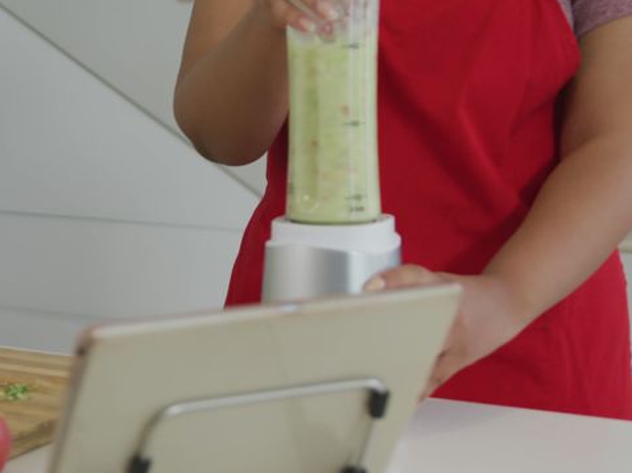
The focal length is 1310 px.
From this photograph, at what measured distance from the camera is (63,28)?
2965mm

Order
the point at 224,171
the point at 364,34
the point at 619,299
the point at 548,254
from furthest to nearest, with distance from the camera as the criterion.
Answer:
the point at 224,171
the point at 619,299
the point at 548,254
the point at 364,34

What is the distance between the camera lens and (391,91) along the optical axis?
4.34 feet

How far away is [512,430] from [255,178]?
181 centimetres

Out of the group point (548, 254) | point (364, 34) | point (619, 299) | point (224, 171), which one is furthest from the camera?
point (224, 171)

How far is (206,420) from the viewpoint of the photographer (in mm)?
721

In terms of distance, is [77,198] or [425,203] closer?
[425,203]

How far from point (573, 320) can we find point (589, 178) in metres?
0.18

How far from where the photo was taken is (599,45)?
1.28 meters

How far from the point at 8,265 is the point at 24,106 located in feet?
1.29

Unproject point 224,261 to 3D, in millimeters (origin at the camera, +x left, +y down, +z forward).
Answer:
(203, 56, 2912)

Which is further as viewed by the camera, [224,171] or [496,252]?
[224,171]

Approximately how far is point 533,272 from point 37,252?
7.06 ft

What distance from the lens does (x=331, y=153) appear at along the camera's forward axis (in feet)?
3.19

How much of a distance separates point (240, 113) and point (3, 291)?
6.87ft

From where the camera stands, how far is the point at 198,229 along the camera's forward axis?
294 centimetres

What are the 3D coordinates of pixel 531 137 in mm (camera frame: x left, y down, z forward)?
(-214, -99, 1311)

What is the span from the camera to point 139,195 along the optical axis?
9.74 ft

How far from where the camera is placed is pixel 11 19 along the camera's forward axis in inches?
121

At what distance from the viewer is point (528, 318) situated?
114cm

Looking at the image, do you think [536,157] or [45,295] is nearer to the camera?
[536,157]

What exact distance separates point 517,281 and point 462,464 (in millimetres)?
191

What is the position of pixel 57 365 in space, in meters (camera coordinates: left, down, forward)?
(0.25, 0.13, 1.28)
